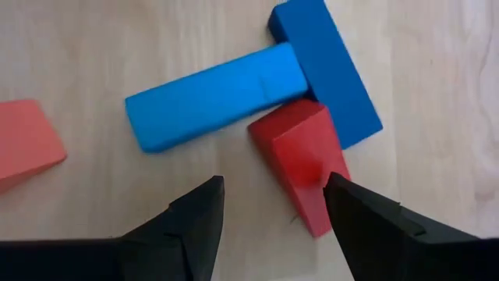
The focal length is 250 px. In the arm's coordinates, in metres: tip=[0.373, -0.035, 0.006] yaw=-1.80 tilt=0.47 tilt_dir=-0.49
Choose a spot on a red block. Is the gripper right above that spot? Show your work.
Red block: at (300, 165)
Going straight down, the gripper lands at: (268, 183)
Offset right in the image ~ 0.010 m
Offset up in the image ~ 0.009 m
Image right, in the arm's axes = (cos(yaw), sin(yaw)) = (cos(-1.80), sin(-1.80)) = (-0.227, -0.974)
Image up, in the arm's axes = (-sin(yaw), cos(yaw)) = (0.974, -0.227)
Move = offset right * image right + offset up * image up = 0.010 * (-0.227, -0.974) + 0.009 * (0.974, -0.227) = (0.006, -0.012) m
Goal = tip + move = (0.373, -0.035) + (0.006, -0.012) = (0.379, -0.047) m
Length of the move = sqrt(0.006**2 + (-0.012)**2) = 0.013 m
Lined up (within 0.02 m)? 0.013 < 0.02, so yes
